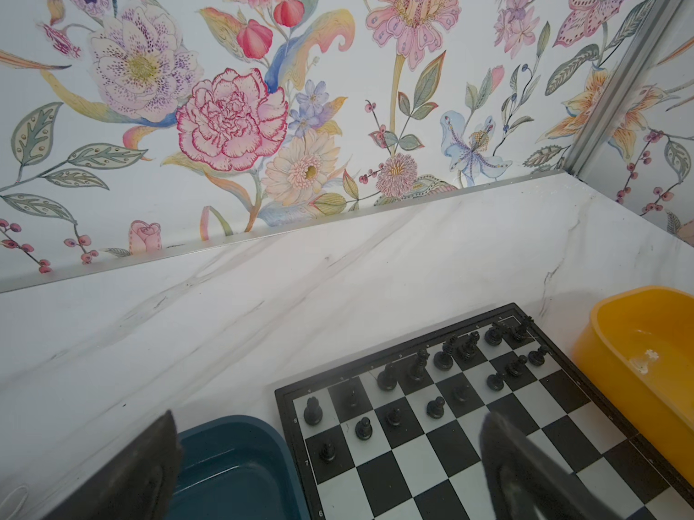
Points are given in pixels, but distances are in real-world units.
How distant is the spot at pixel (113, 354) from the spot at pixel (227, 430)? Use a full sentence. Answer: A straight line from the spot at pixel (227, 430) to the spot at pixel (113, 354) would be 20.0 centimetres long.
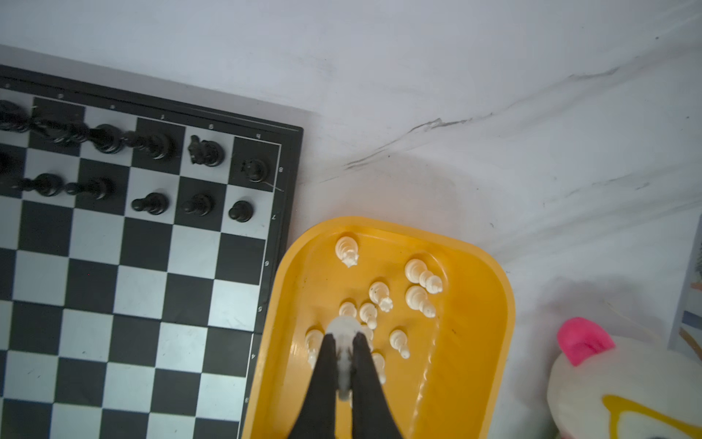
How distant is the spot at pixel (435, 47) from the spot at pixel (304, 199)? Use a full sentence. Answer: A straight line from the spot at pixel (304, 199) to the spot at pixel (435, 47) would be 17.1 centimetres long.
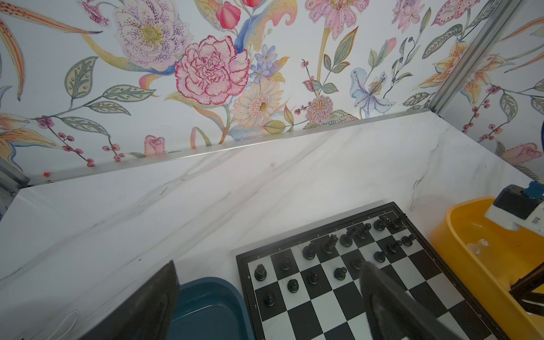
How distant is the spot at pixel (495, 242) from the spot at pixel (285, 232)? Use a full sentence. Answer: A straight line from the spot at pixel (285, 232) to the spot at pixel (495, 242) would be 38.7 centimetres long.
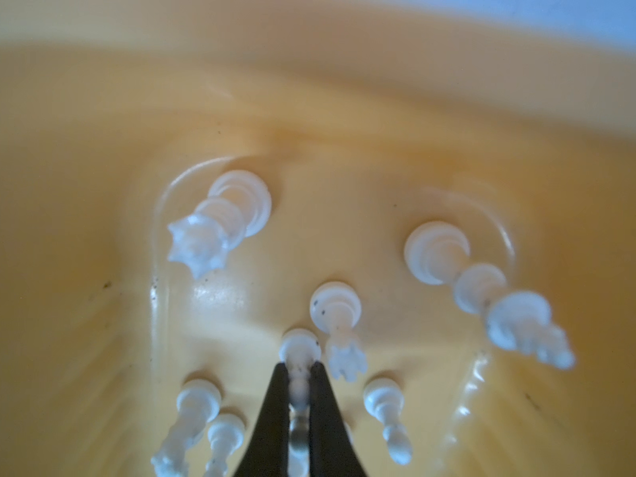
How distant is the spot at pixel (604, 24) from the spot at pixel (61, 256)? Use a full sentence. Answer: A straight line from the spot at pixel (61, 256) to the spot at pixel (604, 24) would be 15.7 centimetres long.
